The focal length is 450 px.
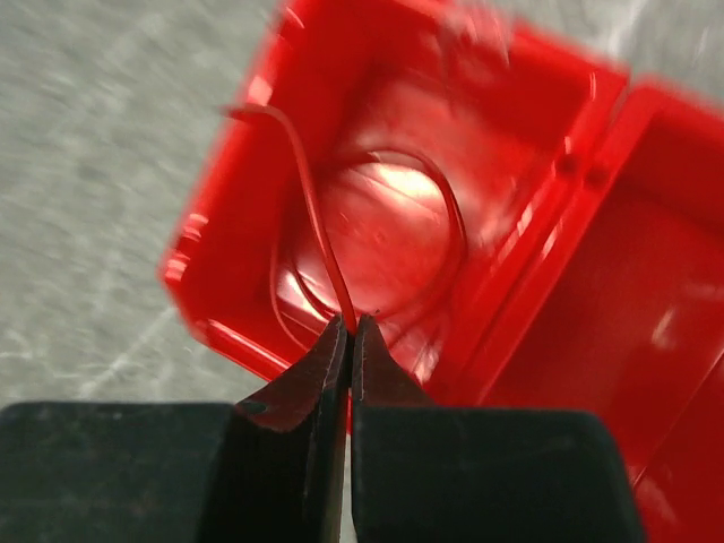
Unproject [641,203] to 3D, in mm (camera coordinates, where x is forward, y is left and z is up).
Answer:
(210, -129, 32)

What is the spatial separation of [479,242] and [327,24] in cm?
12.2

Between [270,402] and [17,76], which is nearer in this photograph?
[270,402]

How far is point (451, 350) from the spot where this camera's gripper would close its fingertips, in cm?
4.1

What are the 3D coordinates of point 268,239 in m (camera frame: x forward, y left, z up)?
(0.234, 0.054, 0.016)

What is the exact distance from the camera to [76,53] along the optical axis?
0.266 m

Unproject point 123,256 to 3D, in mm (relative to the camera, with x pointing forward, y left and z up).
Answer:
(268, 150, 8)

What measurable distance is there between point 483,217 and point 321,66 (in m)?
0.105

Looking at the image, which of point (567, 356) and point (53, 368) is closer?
point (567, 356)

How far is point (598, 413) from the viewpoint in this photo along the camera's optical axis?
0.220 metres

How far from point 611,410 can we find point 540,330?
52 millimetres

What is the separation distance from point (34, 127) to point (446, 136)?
25.4cm

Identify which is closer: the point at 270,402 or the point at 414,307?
the point at 270,402

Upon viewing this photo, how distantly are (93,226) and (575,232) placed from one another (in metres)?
0.269

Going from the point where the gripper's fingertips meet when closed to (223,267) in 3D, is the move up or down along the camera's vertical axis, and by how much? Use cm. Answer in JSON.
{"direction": "up", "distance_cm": 1.9}

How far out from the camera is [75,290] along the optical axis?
0.905 ft

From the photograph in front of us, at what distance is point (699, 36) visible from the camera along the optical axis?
0.204 metres

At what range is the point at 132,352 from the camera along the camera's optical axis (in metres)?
0.270

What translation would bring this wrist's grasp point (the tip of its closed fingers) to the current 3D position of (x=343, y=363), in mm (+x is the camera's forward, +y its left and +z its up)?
(-48, 1, -3)

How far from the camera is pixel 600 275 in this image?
216 millimetres

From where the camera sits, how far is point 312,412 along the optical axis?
0.231 feet

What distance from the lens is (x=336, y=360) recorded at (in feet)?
0.331

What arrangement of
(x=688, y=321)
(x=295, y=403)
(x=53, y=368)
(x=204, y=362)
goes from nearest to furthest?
(x=295, y=403)
(x=688, y=321)
(x=204, y=362)
(x=53, y=368)

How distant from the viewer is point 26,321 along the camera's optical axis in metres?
0.284

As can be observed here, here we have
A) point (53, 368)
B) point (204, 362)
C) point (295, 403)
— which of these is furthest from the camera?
point (53, 368)

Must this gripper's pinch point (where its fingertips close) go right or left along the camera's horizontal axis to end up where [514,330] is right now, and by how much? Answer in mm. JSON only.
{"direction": "right", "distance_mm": 54}

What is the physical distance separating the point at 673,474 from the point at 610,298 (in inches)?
3.60
